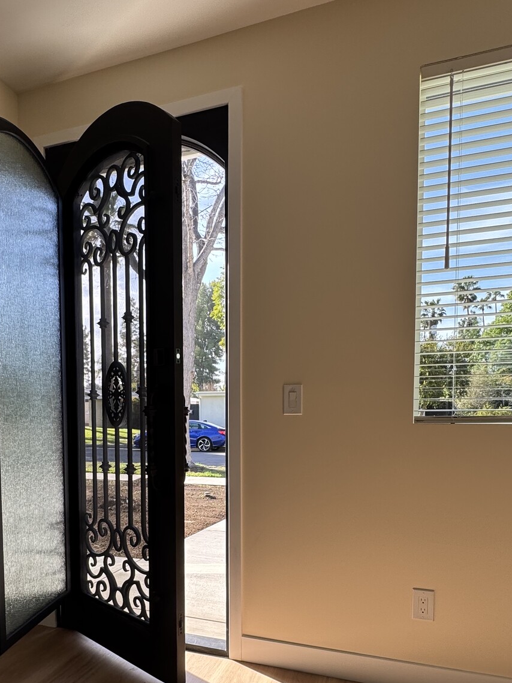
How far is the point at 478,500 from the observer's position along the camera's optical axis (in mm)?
2006

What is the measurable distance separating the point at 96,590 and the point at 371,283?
5.63 ft

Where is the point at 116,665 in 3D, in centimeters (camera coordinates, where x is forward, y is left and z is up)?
(208, 59, -137)

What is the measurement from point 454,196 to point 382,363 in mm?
638

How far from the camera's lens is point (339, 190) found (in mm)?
2287

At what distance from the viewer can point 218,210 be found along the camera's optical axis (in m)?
3.37

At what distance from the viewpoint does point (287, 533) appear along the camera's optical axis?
86.1 inches

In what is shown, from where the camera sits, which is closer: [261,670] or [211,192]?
[261,670]

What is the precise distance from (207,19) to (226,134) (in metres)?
0.40

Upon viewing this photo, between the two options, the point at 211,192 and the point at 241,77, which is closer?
the point at 241,77

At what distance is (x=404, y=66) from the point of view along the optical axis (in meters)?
2.27

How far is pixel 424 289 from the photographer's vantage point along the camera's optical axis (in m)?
2.20

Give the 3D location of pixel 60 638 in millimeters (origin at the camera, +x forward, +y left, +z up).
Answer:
(2320, 921, -1398)

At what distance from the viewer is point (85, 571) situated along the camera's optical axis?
2.30 m

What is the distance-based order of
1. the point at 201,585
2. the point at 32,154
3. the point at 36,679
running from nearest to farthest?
the point at 36,679, the point at 32,154, the point at 201,585

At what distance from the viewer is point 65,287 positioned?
245cm

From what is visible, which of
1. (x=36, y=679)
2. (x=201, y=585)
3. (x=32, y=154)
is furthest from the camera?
(x=201, y=585)

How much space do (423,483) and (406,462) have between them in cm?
10

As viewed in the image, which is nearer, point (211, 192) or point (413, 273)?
point (413, 273)

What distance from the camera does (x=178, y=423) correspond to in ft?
6.57

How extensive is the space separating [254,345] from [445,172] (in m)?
0.92

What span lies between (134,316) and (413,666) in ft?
5.72

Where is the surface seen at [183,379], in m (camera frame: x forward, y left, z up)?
(2.01, 0.27, -0.15)
